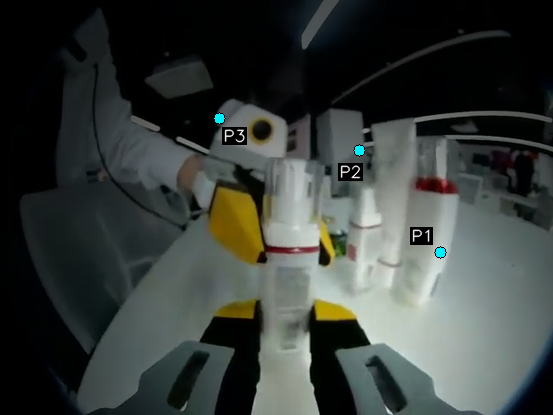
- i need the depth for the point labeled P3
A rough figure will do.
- Estimated at 17 centimetres.
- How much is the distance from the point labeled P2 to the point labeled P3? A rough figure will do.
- ~485 centimetres
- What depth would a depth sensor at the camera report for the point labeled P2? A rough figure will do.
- Roughly 431 centimetres.
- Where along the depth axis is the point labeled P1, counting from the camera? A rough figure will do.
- Depth: 12 centimetres.
